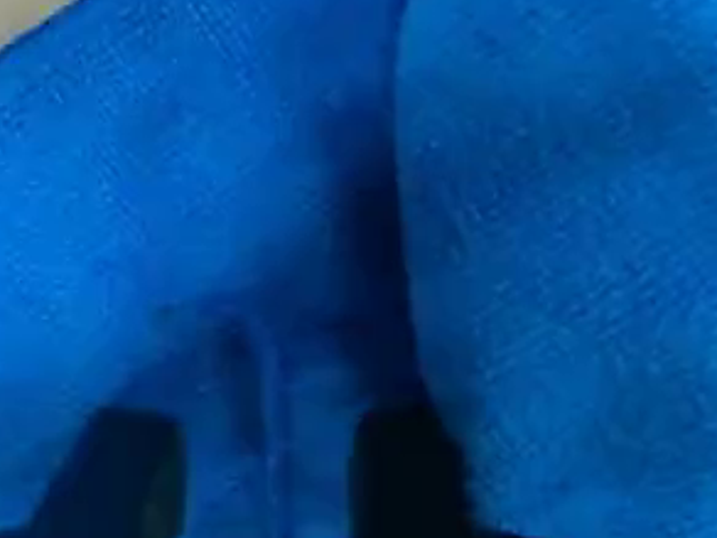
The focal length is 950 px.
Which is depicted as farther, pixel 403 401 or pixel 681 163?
pixel 403 401

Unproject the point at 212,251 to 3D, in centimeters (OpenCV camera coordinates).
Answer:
(-2.5, -0.3, 16.5)

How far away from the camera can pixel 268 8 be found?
151 mm

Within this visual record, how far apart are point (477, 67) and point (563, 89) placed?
0.045ft

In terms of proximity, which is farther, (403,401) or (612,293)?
(403,401)

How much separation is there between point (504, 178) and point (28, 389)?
3.59 inches

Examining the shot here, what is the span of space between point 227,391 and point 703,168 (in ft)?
0.294

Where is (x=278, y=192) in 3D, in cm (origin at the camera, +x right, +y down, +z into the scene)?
(-1.4, -1.3, 16.2)

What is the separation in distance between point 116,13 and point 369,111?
0.147ft

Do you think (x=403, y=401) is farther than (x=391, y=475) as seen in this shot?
Yes

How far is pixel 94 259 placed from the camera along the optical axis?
0.536 ft

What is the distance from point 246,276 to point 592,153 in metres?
0.062

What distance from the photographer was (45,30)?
151 millimetres

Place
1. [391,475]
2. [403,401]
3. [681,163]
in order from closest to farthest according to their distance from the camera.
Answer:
[391,475]
[681,163]
[403,401]

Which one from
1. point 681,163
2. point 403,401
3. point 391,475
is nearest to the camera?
point 391,475

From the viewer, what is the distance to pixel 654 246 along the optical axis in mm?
151

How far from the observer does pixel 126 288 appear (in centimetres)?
16.6

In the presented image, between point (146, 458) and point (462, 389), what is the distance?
0.176ft

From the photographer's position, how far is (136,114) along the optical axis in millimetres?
156

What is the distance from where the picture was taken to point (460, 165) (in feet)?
0.496

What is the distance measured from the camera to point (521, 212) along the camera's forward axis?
15.1cm

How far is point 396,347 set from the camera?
0.173 metres

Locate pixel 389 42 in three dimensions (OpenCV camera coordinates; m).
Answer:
(0.005, -0.038, 0.155)
